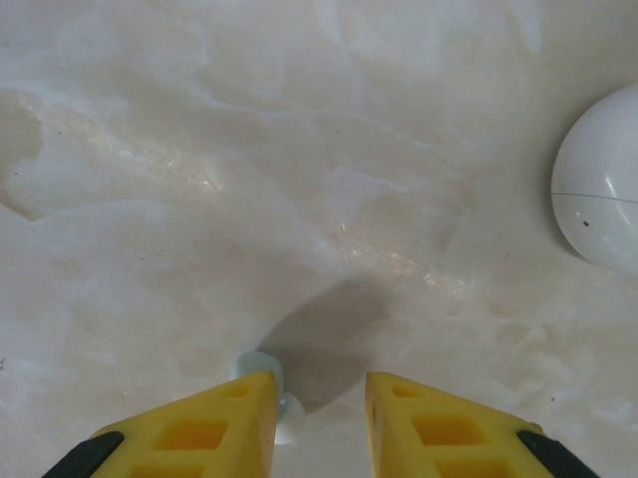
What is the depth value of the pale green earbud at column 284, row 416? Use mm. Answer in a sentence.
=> The z-distance from the camera to the pale green earbud at column 284, row 416 is 99 mm.
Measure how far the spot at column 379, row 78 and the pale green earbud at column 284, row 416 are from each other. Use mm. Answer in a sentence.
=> Taking depth into account, the spot at column 379, row 78 and the pale green earbud at column 284, row 416 are 89 mm apart.
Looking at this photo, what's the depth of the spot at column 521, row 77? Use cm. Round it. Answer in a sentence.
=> From the lens, the spot at column 521, row 77 is about 10 cm away.
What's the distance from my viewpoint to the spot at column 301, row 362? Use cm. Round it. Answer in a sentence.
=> Relative to the camera, the spot at column 301, row 362 sits at a depth of 11 cm.
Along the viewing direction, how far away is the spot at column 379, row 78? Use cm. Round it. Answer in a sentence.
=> Seen from the camera, the spot at column 379, row 78 lies at a depth of 10 cm.
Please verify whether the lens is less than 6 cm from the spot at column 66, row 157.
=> no
